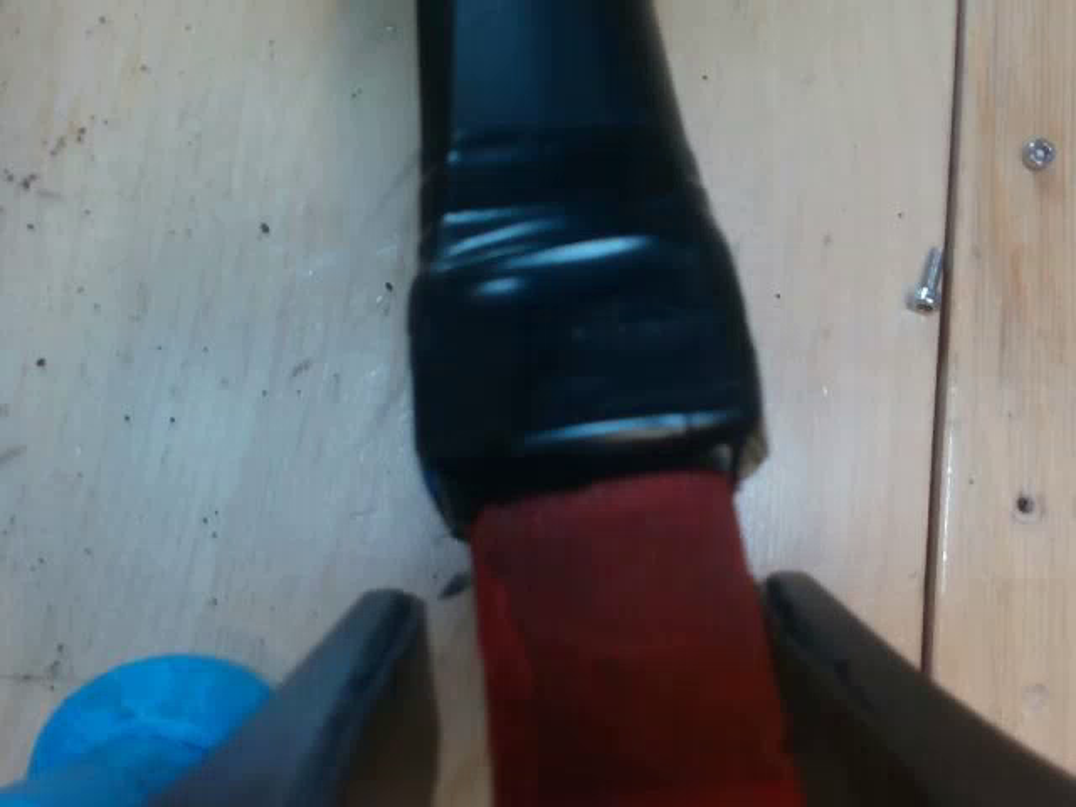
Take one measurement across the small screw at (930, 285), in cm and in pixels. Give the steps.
Physical size: about 1.2 cm
Opposite edges: (920, 311), (943, 255)
Size in pixels = sqrt((943 - 920)^2 + (311 - 255)^2) = 61 px
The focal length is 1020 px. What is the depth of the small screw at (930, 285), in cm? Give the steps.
Depth = focal length * physical size / size in pixels = 1020 * 1.2 / 61 = 20.1 cm
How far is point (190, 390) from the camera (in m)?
0.197
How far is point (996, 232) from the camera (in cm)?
20.6
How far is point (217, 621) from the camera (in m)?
0.191
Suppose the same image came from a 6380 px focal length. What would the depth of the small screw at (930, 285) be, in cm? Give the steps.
Depth = focal length * physical size / size in pixels = 6380 * 1.2 / 61 = 125.5 cm
